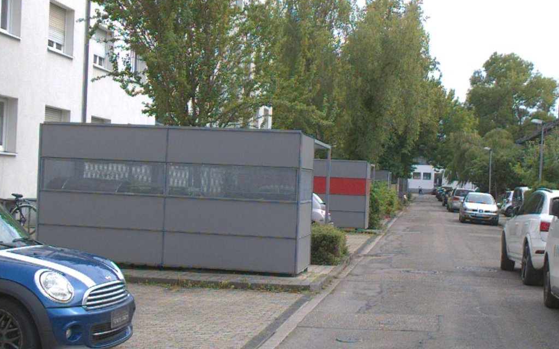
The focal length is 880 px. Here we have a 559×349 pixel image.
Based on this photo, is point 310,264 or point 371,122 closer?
point 310,264

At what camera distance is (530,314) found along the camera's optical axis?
435 inches

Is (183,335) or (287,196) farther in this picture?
(287,196)

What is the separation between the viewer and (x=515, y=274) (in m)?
16.3

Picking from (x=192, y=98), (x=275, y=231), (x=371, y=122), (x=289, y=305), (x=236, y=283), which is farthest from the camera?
(x=371, y=122)

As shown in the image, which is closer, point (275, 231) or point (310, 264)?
point (275, 231)

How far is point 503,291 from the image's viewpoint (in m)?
13.4

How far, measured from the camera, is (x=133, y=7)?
1906cm

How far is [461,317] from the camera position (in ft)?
34.6

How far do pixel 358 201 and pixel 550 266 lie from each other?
18.3m

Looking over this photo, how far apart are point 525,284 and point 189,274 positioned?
551 centimetres

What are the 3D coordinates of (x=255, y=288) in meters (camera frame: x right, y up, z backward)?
(-0.36, -1.63, -13.12)

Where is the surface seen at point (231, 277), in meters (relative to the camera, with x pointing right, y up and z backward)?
(-0.73, -1.51, -13.47)

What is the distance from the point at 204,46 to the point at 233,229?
19.6 ft

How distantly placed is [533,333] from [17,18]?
16.9 metres

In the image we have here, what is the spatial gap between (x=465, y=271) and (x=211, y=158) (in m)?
5.37

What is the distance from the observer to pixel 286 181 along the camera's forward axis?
46.8 feet

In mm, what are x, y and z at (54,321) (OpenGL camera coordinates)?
(-1769, -1105, -6898)

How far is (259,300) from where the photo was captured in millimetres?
11789

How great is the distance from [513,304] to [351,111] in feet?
125

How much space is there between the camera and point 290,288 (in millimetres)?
13153

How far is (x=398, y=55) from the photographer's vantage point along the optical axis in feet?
141

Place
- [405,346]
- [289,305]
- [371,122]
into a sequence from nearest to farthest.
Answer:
[405,346] → [289,305] → [371,122]
